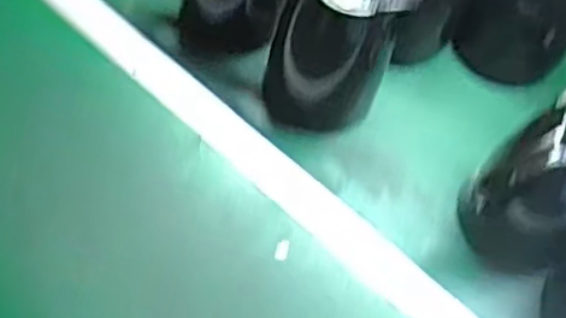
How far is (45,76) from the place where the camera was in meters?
0.874

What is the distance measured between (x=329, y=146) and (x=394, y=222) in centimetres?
11.4

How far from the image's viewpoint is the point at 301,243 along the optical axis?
0.797 meters

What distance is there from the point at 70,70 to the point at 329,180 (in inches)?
13.30

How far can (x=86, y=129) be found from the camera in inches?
33.45

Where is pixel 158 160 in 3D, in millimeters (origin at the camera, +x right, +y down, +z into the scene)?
(-143, 2, 835)

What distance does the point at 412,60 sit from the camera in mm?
921

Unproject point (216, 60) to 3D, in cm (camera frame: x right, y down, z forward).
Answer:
(-8.5, -12.2, 92.1)

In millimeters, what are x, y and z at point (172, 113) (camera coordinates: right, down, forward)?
(-130, -53, 860)

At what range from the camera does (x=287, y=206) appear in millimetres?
833

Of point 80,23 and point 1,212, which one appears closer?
point 1,212

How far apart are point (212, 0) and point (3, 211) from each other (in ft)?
1.124

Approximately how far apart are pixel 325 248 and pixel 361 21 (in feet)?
0.781

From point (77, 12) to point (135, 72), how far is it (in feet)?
0.405

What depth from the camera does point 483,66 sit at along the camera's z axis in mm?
929

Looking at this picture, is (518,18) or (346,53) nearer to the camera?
(346,53)

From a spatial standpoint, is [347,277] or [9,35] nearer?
[347,277]

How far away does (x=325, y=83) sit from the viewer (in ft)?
2.665

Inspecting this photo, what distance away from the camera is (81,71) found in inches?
34.59

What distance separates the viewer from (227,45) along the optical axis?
2.975 ft

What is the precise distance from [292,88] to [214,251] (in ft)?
0.657
